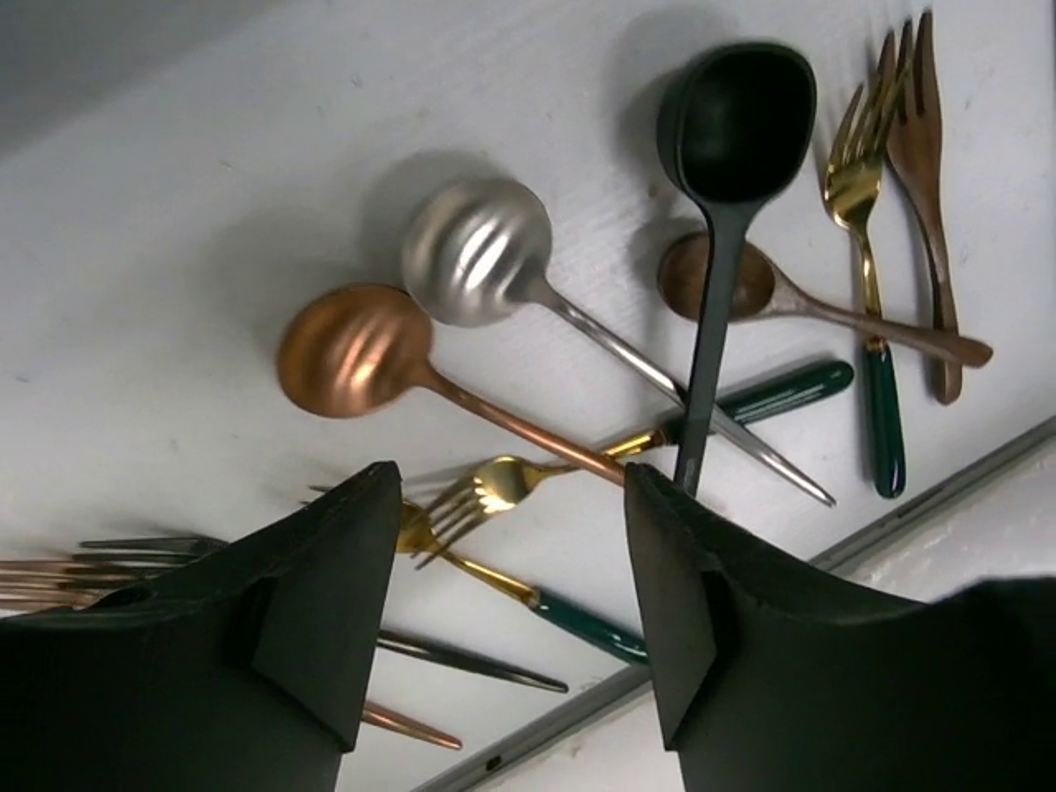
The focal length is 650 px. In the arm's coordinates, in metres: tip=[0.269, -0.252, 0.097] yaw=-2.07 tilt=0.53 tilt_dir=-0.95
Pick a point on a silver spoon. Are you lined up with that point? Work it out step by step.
Silver spoon: pixel (479, 243)
Spot straight below the gripper: (456, 356)
Gap right in the picture ~ 0.007 m
Gap up in the picture ~ 0.041 m
Picture right, in the arm's axes = (cos(yaw), sin(yaw)) = (cos(-2.07), sin(-2.07)) = (-0.479, -0.878)
Picture up, in the arm's axes = (-sin(yaw), cos(yaw)) = (0.878, -0.479)
Move = gap right * picture right + gap up * picture up = 0.007 * (-0.479, -0.878) + 0.041 * (0.878, -0.479) = (0.033, -0.026) m
Target = tip + move = (0.269, -0.252) + (0.033, -0.026) = (0.302, -0.278) m
Distance to move = sqrt(0.033**2 + (-0.026)**2) = 0.042 m
Lined up (within 0.02 m)? 0.042 >= 0.02, so no
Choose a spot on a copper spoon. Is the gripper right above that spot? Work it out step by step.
Copper spoon: pixel (764, 296)
Spot straight below the gripper: (456, 356)
Gap right in the picture ~ 0.112 m
Gap up in the picture ~ 0.016 m
Picture right, in the arm's axes = (cos(yaw), sin(yaw)) = (cos(-2.07), sin(-2.07)) = (-0.479, -0.878)
Picture up, in the arm's axes = (-sin(yaw), cos(yaw)) = (0.878, -0.479)
Move = gap right * picture right + gap up * picture up = 0.112 * (-0.479, -0.878) + 0.016 * (0.878, -0.479) = (-0.040, -0.106) m
Target = tip + move = (0.269, -0.252) + (-0.040, -0.106) = (0.229, -0.358) m
Distance to move = sqrt((-0.040)**2 + (-0.106)**2) = 0.113 m
Lined up (within 0.02 m)? 0.113 >= 0.02, so no
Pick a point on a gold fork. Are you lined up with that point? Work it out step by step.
Gold fork: pixel (855, 160)
Spot straight below the gripper: (456, 356)
Gap right in the picture ~ 0.145 m
Gap up in the picture ~ 0.062 m
Picture right, in the arm's axes = (cos(yaw), sin(yaw)) = (cos(-2.07), sin(-2.07)) = (-0.479, -0.878)
Picture up, in the arm's axes = (-sin(yaw), cos(yaw)) = (0.878, -0.479)
Move = gap right * picture right + gap up * picture up = 0.145 * (-0.479, -0.878) + 0.062 * (0.878, -0.479) = (-0.015, -0.157) m
Target = tip + move = (0.269, -0.252) + (-0.015, -0.157) = (0.254, -0.409) m
Distance to move = sqrt((-0.015)**2 + (-0.157)**2) = 0.158 m
Lined up (within 0.02 m)? 0.158 >= 0.02, so no
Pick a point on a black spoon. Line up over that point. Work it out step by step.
Black spoon: pixel (735, 124)
Spot straight below the gripper: (456, 356)
Gap right in the picture ~ 0.085 m
Gap up in the picture ~ 0.074 m
Picture right, in the arm's axes = (cos(yaw), sin(yaw)) = (cos(-2.07), sin(-2.07)) = (-0.479, -0.878)
Picture up, in the arm's axes = (-sin(yaw), cos(yaw)) = (0.878, -0.479)
Move = gap right * picture right + gap up * picture up = 0.085 * (-0.479, -0.878) + 0.074 * (0.878, -0.479) = (0.024, -0.110) m
Target = tip + move = (0.269, -0.252) + (0.024, -0.110) = (0.293, -0.362) m
Distance to move = sqrt(0.024**2 + (-0.110)**2) = 0.113 m
Lined up before moving (within 0.02 m)? 0.113 >= 0.02, so no
